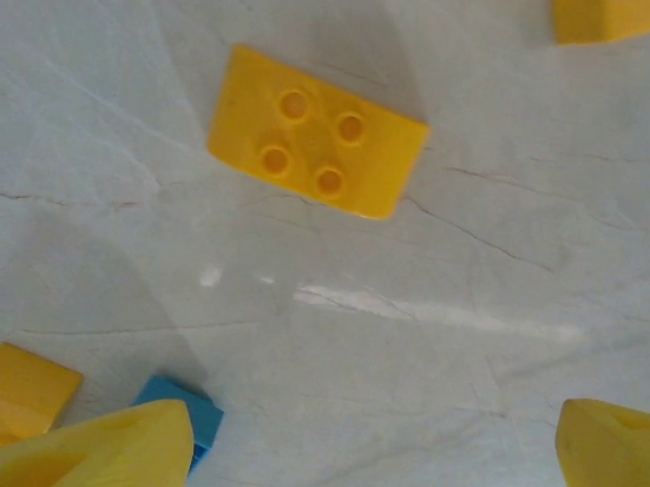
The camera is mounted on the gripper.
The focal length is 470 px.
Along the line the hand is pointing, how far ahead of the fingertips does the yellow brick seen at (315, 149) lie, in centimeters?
6 centimeters
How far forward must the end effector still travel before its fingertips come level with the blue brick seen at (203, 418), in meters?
0.06 meters
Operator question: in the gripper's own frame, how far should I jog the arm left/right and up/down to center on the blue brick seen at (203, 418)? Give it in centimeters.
Left 6 centimeters, then down 6 centimeters
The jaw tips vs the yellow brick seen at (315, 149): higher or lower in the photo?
Lower
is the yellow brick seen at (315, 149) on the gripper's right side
Nope
